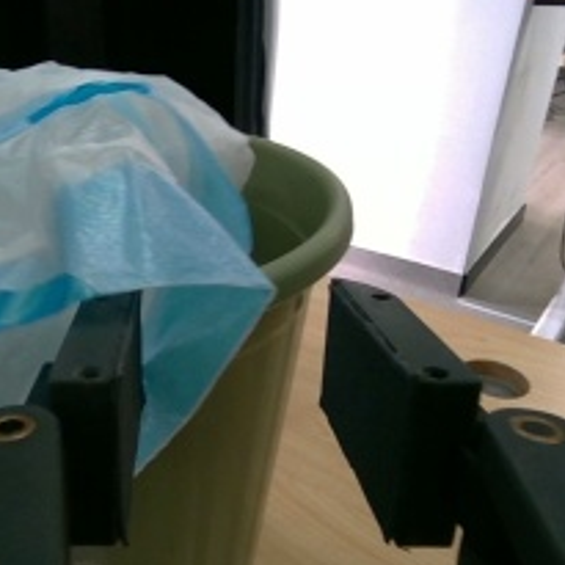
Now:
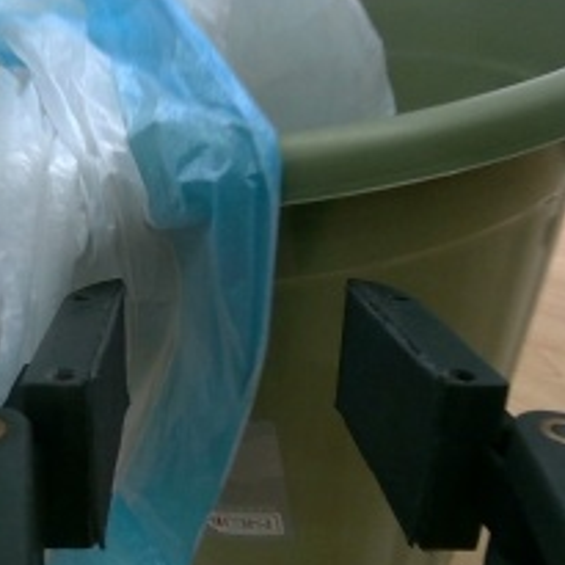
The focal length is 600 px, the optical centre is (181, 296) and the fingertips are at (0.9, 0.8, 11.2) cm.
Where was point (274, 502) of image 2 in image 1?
[98, 559]
